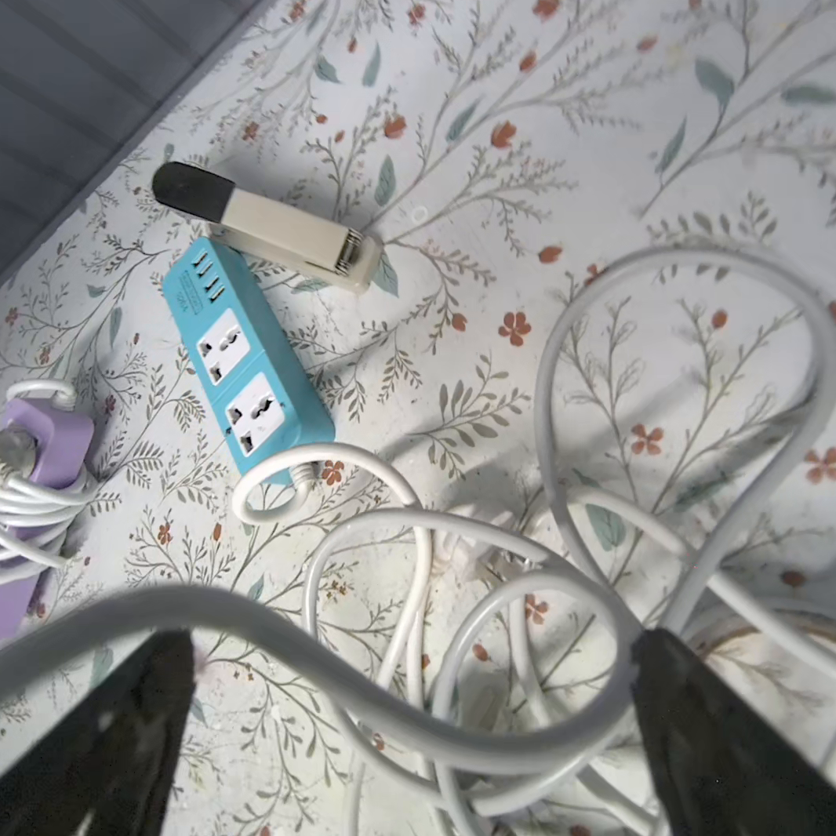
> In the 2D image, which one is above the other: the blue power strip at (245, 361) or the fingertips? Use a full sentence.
The blue power strip at (245, 361) appears above the fingertips in the 2D image.
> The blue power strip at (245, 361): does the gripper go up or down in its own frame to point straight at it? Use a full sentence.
In the gripper frame, pointing straight at the blue power strip at (245, 361) requires the gripper to move down.
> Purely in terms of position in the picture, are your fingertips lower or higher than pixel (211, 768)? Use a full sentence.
In the picture, the fingertips appear higher than pixel (211, 768).
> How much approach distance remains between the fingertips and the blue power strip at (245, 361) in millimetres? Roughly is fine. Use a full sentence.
In the gripper's forward direction, the gap from the tips to the blue power strip at (245, 361) measures 212 millimeters.
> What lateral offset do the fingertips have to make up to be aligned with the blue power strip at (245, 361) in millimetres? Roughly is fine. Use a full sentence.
The lateral shift required before the jaws line up with the blue power strip at (245, 361) is 103 millimeters to the left.
